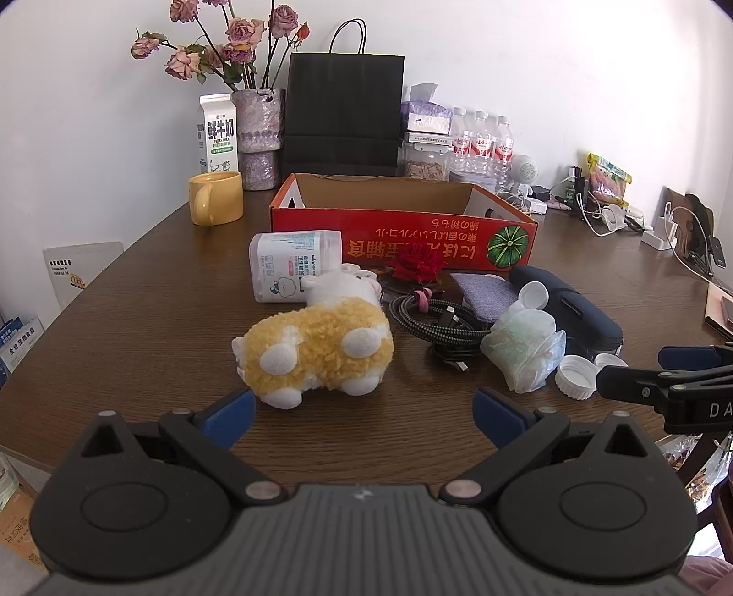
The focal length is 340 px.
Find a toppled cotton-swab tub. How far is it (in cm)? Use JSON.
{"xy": [293, 266], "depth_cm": 29.7}
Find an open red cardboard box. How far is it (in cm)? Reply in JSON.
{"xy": [403, 239], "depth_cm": 38.2}
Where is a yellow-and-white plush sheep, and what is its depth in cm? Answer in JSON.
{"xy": [316, 349], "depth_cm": 20.3}
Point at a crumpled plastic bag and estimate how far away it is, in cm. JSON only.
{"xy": [522, 344], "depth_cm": 21.9}
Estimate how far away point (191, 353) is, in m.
0.26
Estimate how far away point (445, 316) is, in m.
0.28
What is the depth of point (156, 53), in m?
0.59
